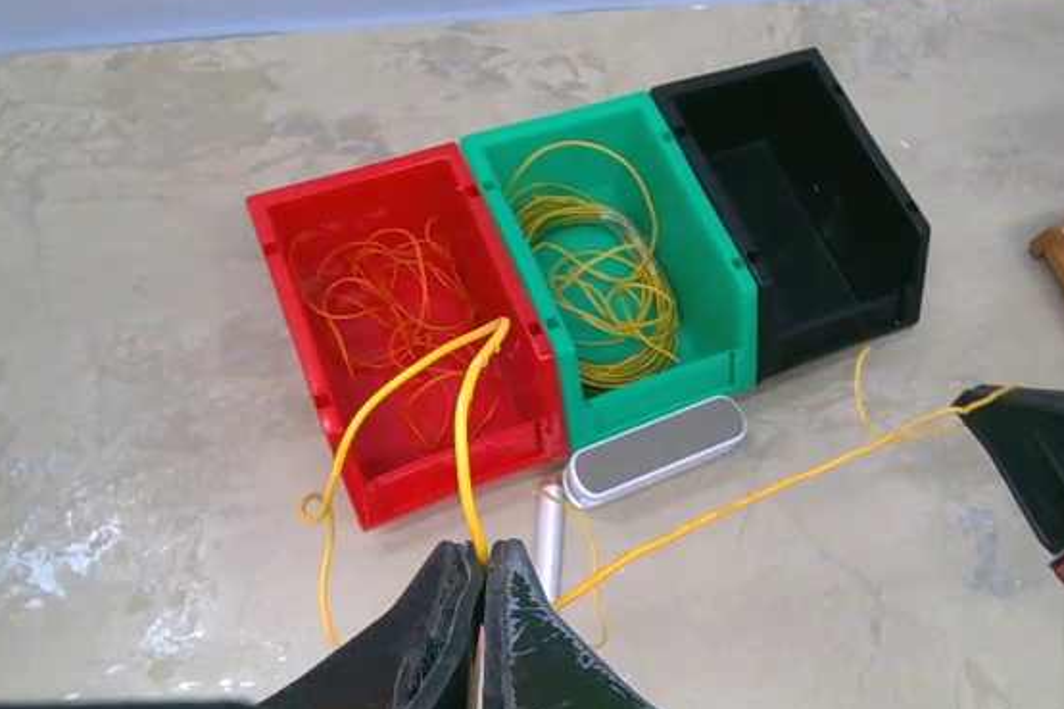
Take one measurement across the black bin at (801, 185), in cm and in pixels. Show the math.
Actual span ≈ 18.2 cm
Opposite edges: (754, 63), (858, 340)
Apparent span = √((858 − 754)² + (340 − 63)²) = 296 px
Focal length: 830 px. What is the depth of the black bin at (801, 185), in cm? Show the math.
Depth = focal length × actual span ÷ apparent span = 830 × 18.2 ÷ 296 = 51.0 cm
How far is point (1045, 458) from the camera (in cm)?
34.4
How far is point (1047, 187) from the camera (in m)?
0.606
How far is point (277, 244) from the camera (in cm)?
42.6
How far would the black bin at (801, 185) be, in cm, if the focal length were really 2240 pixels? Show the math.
Depth = focal length × actual span ÷ apparent span = 2240 × 18.2 ÷ 296 = 137.7 cm
